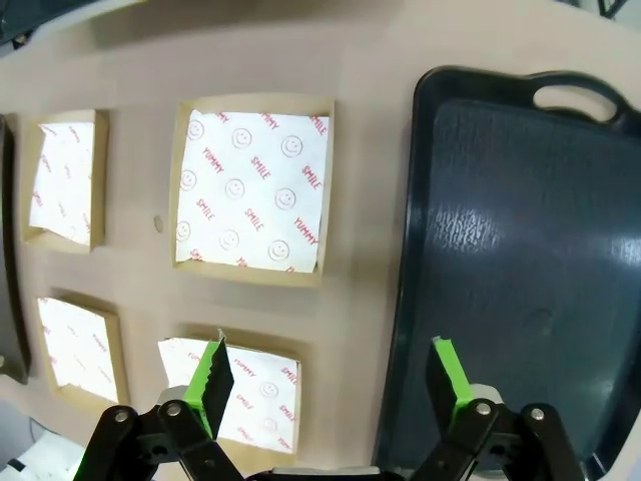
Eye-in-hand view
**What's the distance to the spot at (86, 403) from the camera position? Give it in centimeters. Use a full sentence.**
From where the picture was taken, the spot at (86, 403) is about 36.0 centimeters away.

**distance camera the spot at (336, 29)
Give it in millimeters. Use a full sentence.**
Seen from the camera, the spot at (336, 29) lies at a depth of 264 millimeters.

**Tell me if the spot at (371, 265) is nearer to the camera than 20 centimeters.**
No

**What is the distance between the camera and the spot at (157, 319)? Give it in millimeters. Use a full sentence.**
The camera is separated from the spot at (157, 319) by 335 millimeters.

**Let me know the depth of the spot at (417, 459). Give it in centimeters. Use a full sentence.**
Measured from the camera, the spot at (417, 459) is 31.3 centimeters away.

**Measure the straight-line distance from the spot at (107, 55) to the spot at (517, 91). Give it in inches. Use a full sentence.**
A straight line from the spot at (107, 55) to the spot at (517, 91) would be 15.5 inches long.

